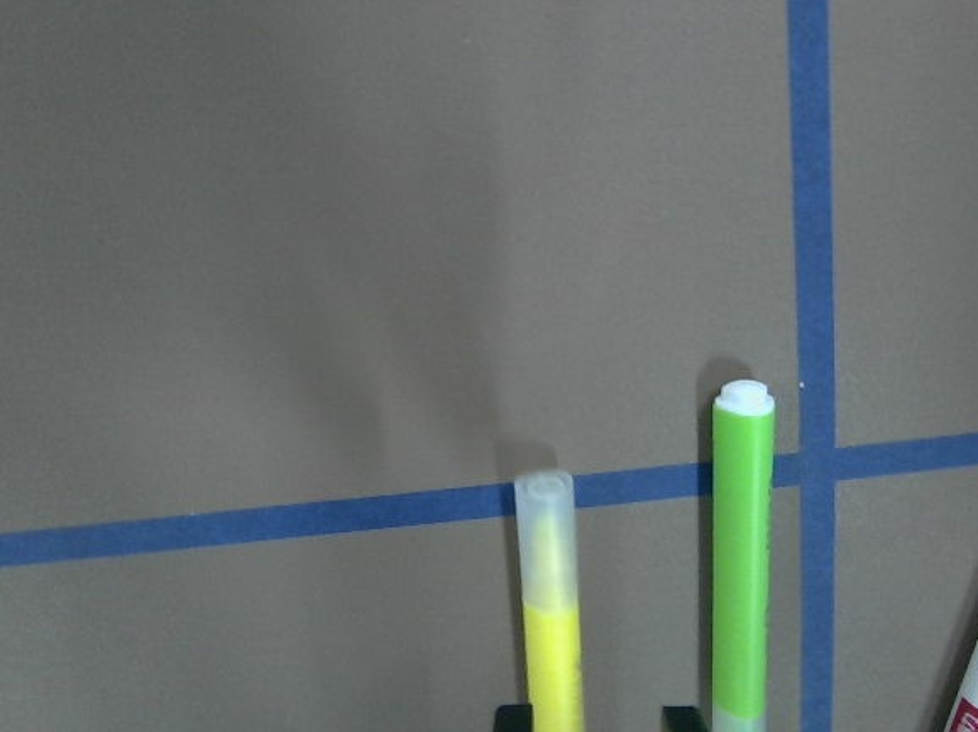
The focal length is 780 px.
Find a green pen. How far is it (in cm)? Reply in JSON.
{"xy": [741, 409], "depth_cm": 20.2}
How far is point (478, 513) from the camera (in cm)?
21.9
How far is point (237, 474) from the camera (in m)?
0.213
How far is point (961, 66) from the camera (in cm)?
19.4
